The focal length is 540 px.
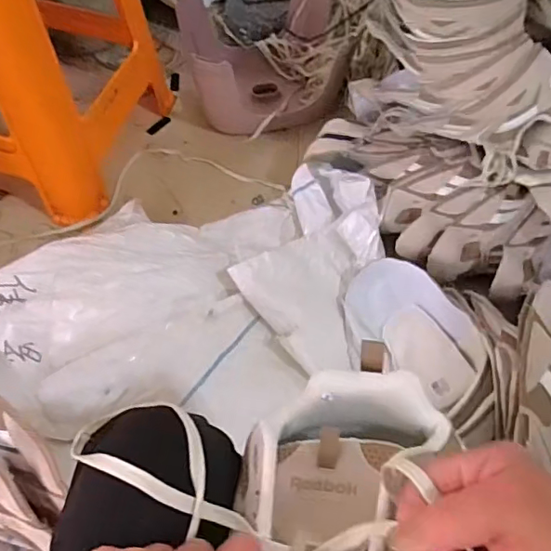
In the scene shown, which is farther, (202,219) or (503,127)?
(202,219)

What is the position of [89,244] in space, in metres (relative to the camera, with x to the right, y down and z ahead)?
(-0.256, -0.042, 0.737)

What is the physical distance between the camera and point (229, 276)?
774 mm

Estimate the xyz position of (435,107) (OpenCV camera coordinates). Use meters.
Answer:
(0.215, -0.226, 0.723)

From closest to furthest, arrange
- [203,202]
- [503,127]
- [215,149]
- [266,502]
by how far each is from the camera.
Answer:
[266,502], [503,127], [203,202], [215,149]

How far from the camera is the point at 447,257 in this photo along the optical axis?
2.552 feet

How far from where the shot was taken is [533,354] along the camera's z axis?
0.59 metres

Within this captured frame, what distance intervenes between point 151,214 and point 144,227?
109 mm

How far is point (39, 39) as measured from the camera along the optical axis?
0.70 meters

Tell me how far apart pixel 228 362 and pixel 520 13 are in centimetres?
58.2

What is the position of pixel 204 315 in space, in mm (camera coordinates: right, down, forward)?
(-95, 54, 725)

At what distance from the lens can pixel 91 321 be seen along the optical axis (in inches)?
28.01

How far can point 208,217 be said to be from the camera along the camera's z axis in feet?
2.97

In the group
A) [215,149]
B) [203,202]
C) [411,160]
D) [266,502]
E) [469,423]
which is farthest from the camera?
[215,149]

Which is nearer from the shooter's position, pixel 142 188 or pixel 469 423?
pixel 469 423

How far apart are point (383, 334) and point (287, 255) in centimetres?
17.9

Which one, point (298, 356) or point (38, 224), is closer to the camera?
point (298, 356)

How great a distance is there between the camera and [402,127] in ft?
2.71

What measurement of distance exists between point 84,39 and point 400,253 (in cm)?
82.0

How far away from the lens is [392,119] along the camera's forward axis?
2.737ft

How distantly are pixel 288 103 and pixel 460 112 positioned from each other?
1.384 feet

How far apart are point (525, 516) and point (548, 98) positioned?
59.7 cm

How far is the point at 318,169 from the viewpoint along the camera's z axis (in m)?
0.87
